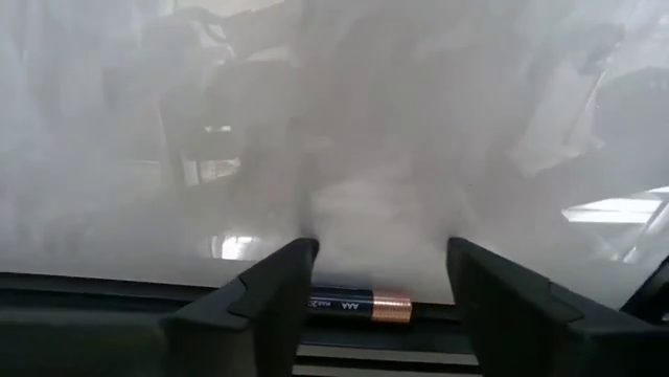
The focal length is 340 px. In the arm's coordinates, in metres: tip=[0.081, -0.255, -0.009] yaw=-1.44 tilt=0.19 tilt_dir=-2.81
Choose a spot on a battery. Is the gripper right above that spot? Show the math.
Battery: pixel (360, 305)
Where the gripper would land: (367, 246)
Offset right in the image ≈ -0.003 m
Offset up in the image ≈ -0.019 m
Image right, in the arm's axes = (cos(yaw), sin(yaw)) = (cos(-1.44), sin(-1.44)) = (0.130, -0.991)
Image up, in the arm's axes = (-sin(yaw), cos(yaw)) = (0.991, 0.130)
Move = offset right × image right + offset up × image up = -0.003 × (0.130, -0.991) + (-0.019) × (0.991, 0.130) = (-0.019, 0.001) m
Target = tip + move = (0.081, -0.255) + (-0.019, 0.001) = (0.062, -0.254) m
Distance to move = √((-0.019)² + 0.001²) = 0.019 m
Lined up (within 0.02 m)? 0.019 < 0.02, so yes
